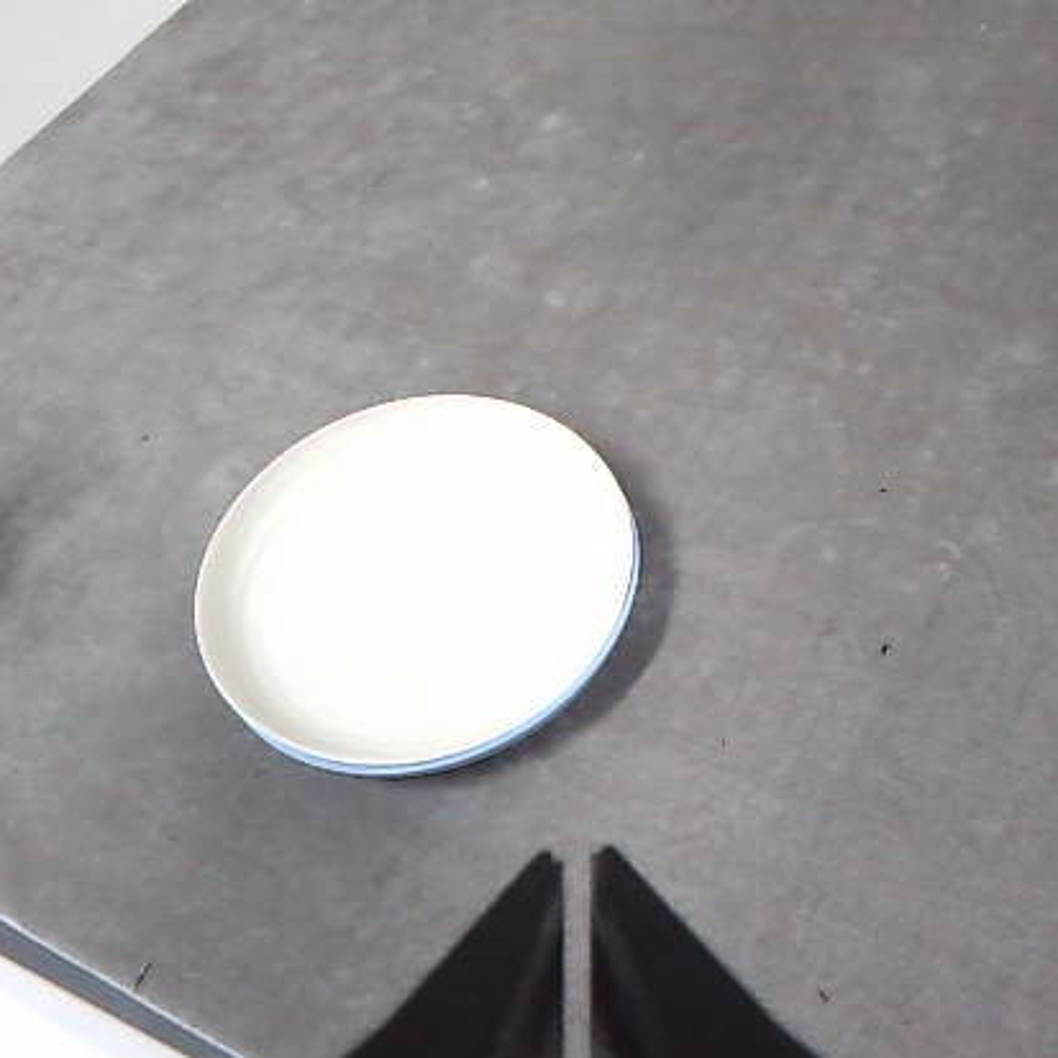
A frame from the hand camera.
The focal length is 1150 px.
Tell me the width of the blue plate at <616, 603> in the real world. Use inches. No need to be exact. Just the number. 8
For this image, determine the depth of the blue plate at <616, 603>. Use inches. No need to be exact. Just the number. 20
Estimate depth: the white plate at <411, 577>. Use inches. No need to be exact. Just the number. 21
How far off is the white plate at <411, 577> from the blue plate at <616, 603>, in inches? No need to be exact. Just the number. 4
